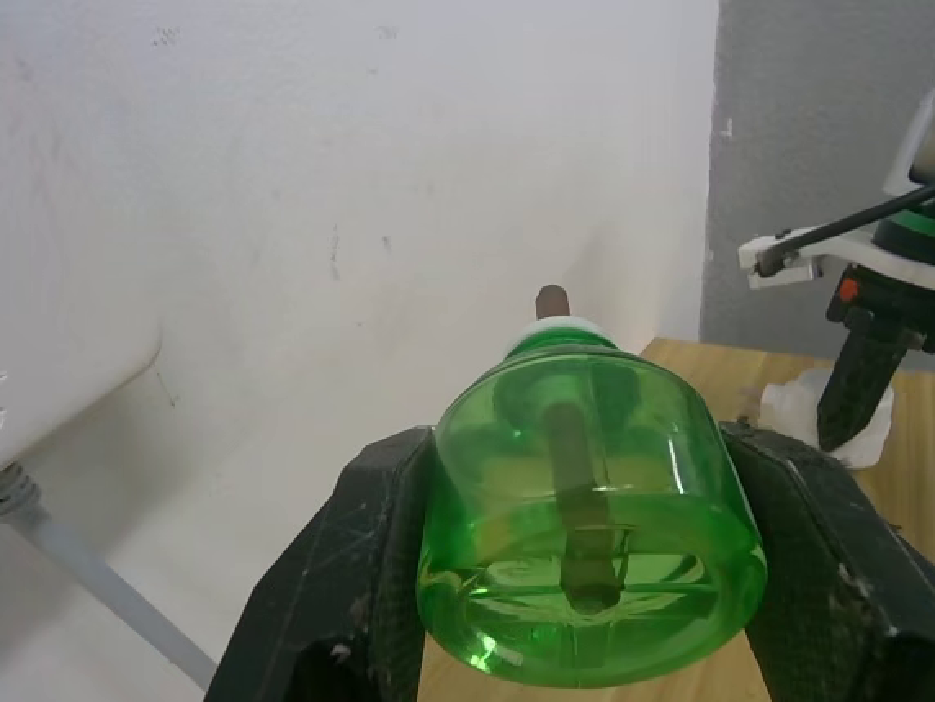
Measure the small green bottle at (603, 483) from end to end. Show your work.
True span ≈ 4.5 cm
Opposite edges: (579, 686), (619, 350)
Span in the image = √((619 - 579)² + (686 - 350)²) = 338 px
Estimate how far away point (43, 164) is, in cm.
14.2
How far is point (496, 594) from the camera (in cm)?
7.8
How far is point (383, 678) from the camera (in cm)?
6.2
